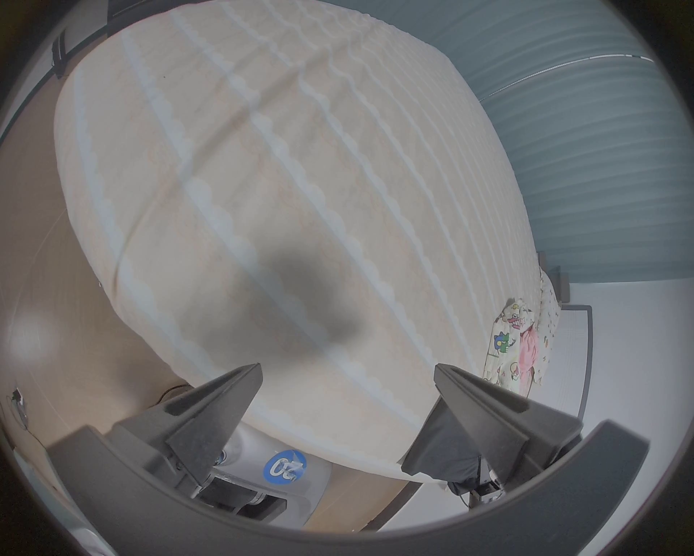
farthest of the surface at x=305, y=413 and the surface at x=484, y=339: the surface at x=484, y=339
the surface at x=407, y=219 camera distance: 211 millimetres
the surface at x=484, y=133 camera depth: 500 millimetres
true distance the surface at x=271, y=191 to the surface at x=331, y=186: 55 millimetres
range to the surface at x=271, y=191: 133 millimetres
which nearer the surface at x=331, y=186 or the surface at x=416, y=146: the surface at x=331, y=186
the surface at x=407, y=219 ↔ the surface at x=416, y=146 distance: 133 millimetres
